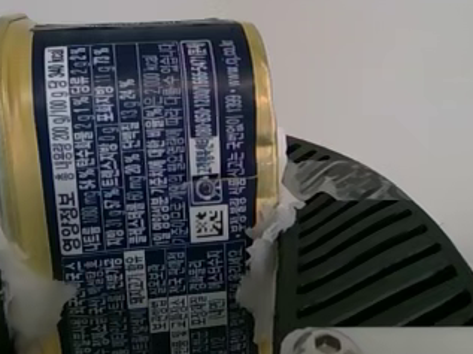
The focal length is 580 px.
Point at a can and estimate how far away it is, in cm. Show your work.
Location: (133, 132)
Endpoints: (23, 251), (255, 222)
Apparent size = √((255 - 23)² + (251 - 222)²) = 234 px
Physical size ≈ 3.9 cm
Distance = focal length · physical size / apparent size = 580 · 3.9 / 234 = 9.7 cm
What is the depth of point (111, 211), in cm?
9.7
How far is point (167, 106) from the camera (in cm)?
9.6
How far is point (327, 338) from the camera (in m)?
0.07
